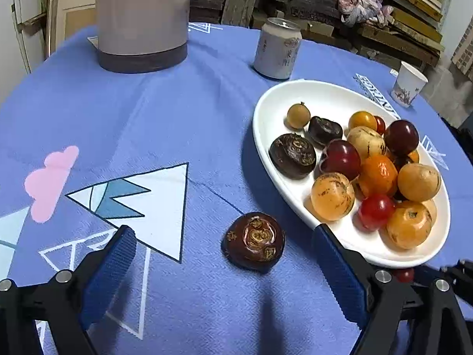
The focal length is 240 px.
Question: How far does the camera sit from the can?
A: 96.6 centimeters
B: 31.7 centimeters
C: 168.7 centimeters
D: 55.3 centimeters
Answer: B: 31.7 centimeters

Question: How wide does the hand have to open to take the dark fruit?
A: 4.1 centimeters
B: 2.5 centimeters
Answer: A: 4.1 centimeters

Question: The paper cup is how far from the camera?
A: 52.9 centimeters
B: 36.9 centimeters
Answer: B: 36.9 centimeters

